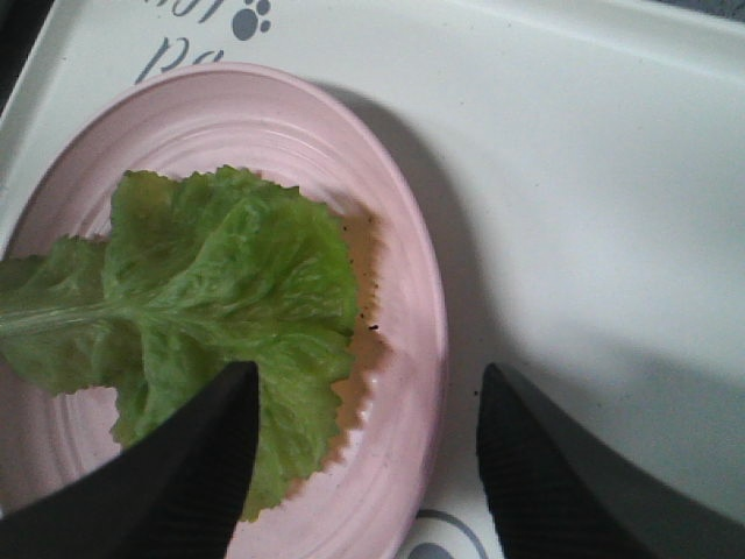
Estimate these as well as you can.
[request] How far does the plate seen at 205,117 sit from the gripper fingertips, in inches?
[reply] I estimate 5.6 inches.
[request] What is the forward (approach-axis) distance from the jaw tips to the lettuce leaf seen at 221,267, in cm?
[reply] Approximately 6.7 centimeters.
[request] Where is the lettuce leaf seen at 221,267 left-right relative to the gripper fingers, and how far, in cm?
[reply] Just about 4.6 centimeters left.
